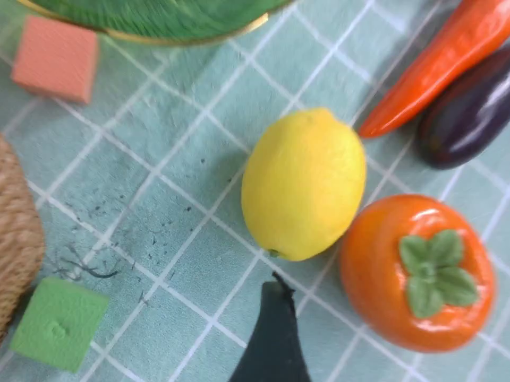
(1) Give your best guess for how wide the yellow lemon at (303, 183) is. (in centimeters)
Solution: 6.4 cm
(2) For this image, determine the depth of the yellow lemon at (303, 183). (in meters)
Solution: 0.237 m
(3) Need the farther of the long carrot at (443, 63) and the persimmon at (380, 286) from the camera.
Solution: the long carrot
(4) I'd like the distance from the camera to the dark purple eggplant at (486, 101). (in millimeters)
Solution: 301 mm
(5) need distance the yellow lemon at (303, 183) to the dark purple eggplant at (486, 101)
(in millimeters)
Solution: 150 mm
